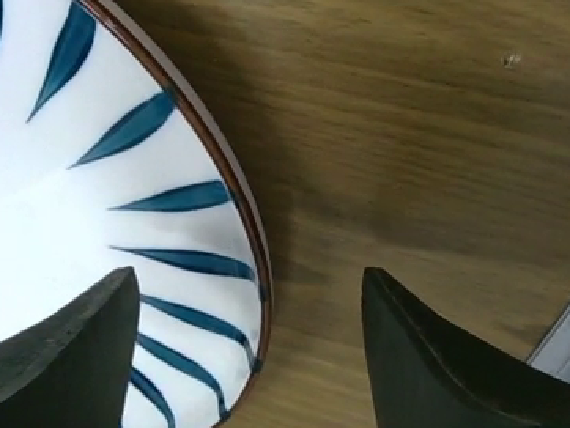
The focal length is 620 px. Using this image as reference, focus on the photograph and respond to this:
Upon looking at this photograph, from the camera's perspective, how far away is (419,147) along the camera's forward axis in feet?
0.47

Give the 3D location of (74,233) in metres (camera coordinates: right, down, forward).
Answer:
(-0.061, 0.006, 0.179)

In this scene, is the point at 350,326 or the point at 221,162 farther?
the point at 350,326

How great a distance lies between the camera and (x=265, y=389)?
0.693 ft

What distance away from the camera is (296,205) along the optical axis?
16.1cm

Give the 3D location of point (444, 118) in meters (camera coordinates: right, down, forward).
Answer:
(0.035, -0.021, 0.137)

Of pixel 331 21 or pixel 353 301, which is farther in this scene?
pixel 353 301

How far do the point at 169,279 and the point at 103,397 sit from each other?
0.06 metres

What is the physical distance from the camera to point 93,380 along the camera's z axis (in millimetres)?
110

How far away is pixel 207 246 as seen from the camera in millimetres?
165

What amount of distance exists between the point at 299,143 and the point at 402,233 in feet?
0.12

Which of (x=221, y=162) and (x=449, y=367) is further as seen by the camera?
(x=221, y=162)

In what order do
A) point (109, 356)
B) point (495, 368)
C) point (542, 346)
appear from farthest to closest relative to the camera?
point (542, 346)
point (109, 356)
point (495, 368)

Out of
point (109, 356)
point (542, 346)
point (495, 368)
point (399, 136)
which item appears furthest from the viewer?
point (542, 346)

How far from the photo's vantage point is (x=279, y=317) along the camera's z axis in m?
0.19

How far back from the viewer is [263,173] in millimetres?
157

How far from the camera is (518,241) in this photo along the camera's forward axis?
0.500ft

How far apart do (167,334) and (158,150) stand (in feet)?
0.23

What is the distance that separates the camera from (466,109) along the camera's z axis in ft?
0.44

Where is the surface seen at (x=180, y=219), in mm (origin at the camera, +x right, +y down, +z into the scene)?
(-27, 1, 162)

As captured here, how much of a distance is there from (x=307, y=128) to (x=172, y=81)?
0.03 metres

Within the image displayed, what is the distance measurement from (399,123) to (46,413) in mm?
94

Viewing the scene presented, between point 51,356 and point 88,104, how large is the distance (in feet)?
0.24
